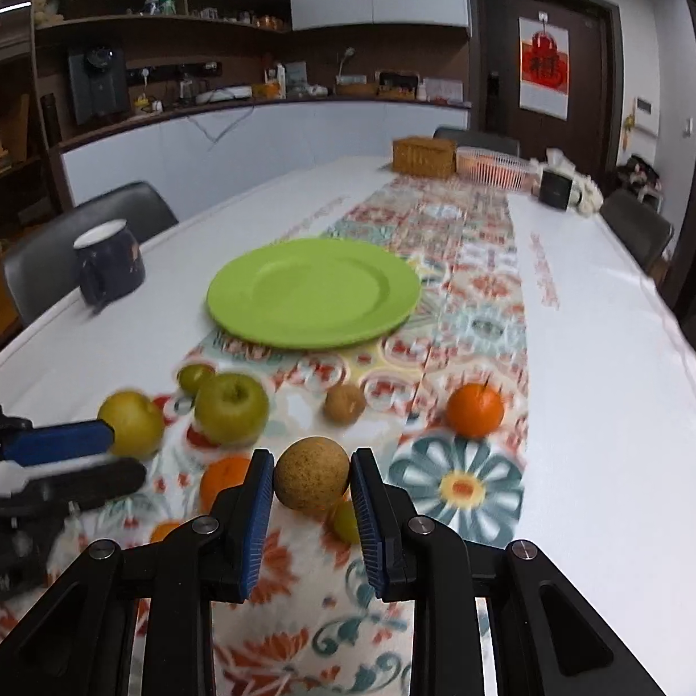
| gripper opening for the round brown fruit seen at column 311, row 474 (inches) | 1 |
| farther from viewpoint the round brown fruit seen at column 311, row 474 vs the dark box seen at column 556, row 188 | dark box |
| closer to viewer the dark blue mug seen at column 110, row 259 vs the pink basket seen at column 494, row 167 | dark blue mug |
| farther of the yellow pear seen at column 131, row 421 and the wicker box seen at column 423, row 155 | wicker box |
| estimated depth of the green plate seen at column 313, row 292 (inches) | 14 |
